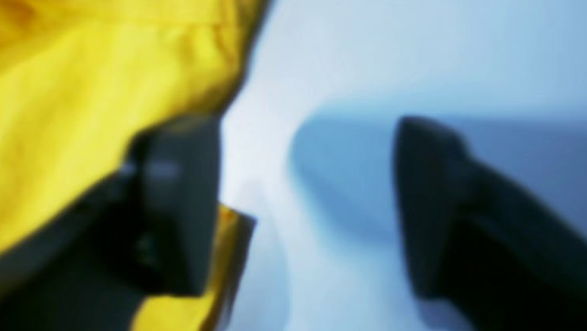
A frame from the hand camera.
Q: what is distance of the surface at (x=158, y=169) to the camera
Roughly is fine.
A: The camera is 0.08 m from the surface at (x=158, y=169).
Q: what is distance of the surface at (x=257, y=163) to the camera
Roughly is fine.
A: The camera is 0.15 m from the surface at (x=257, y=163).
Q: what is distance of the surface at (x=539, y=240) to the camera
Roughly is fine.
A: The camera is 0.06 m from the surface at (x=539, y=240).
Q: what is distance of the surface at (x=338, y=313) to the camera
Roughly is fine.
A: The camera is 0.14 m from the surface at (x=338, y=313).
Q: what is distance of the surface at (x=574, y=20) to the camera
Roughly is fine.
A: The camera is 0.10 m from the surface at (x=574, y=20).
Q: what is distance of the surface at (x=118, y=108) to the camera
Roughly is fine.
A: The camera is 0.16 m from the surface at (x=118, y=108).
